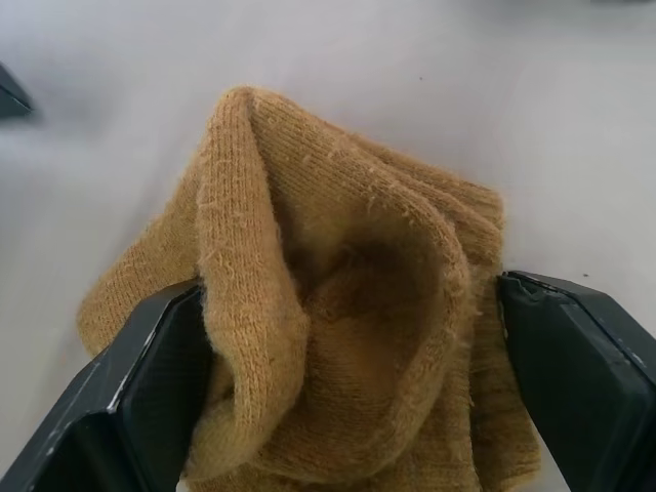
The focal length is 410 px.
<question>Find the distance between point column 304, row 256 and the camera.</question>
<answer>Approximately 93 mm.</answer>
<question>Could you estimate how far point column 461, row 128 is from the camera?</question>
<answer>126 mm or so.</answer>
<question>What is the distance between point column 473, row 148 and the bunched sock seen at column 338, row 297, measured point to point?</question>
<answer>Estimated: 66 mm.</answer>
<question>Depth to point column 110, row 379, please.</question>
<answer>Point column 110, row 379 sits about 60 mm away.</answer>
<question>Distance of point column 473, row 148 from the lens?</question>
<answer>The depth is 123 mm.</answer>
